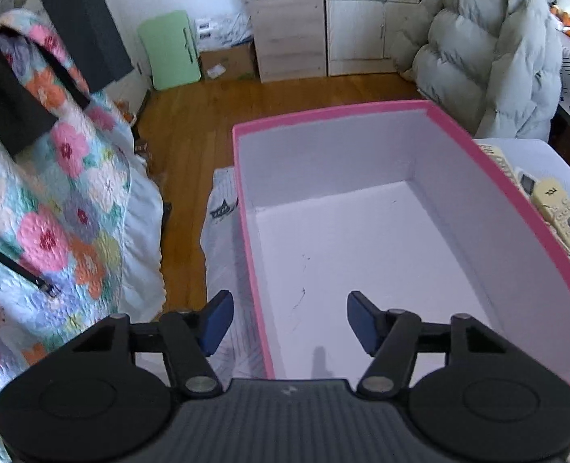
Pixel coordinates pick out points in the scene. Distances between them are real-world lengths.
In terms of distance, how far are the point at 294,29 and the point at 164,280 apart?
161.1 centimetres

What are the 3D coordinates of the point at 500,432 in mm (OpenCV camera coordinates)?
(41, 39, 36)

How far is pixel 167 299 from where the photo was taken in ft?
3.306

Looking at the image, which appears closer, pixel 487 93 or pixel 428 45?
pixel 487 93

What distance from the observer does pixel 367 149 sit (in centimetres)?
29.3

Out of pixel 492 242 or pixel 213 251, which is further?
pixel 213 251

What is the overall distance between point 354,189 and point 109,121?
0.936 meters

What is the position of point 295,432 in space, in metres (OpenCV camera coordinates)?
(0.002, 0.037, 0.047)

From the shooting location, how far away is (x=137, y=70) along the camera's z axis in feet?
5.854

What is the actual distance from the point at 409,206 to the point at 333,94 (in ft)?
5.303

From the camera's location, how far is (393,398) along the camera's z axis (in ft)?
0.183

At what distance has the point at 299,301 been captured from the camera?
265 mm

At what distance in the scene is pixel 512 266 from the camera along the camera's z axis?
7.76 inches

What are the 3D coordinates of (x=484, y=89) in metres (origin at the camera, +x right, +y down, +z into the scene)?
(0.632, -0.448, 0.724)

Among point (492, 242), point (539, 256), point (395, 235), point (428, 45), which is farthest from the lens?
point (428, 45)

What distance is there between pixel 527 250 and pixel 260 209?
0.268 meters

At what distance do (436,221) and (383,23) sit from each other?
6.092 feet

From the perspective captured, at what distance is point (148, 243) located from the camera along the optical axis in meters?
0.988

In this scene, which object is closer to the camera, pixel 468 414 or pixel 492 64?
pixel 468 414

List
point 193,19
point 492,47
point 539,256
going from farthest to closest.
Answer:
point 193,19
point 492,47
point 539,256

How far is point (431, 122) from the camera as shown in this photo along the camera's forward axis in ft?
0.887

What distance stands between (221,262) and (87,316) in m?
0.613

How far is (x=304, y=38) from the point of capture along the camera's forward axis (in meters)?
1.627
